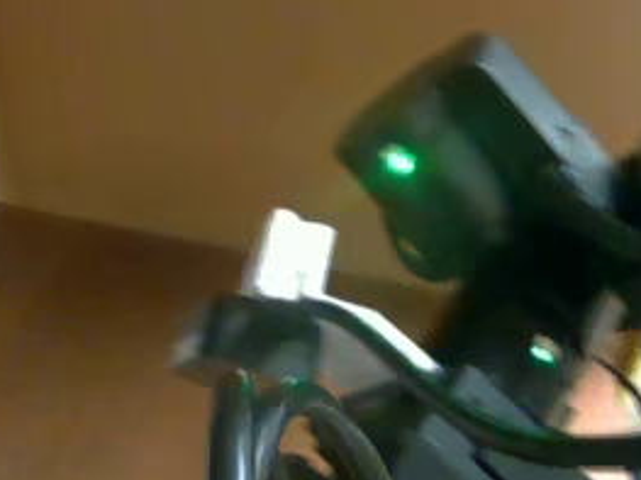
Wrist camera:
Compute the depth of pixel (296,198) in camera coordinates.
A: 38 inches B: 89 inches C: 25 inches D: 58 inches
A: 38 inches
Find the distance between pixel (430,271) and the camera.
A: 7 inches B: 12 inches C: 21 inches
B: 12 inches
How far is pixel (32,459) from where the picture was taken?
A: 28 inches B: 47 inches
A: 28 inches
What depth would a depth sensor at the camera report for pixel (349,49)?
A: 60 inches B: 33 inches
B: 33 inches
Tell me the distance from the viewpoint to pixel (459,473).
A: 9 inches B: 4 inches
A: 9 inches
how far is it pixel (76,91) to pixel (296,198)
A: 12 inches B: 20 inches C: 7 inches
A: 12 inches
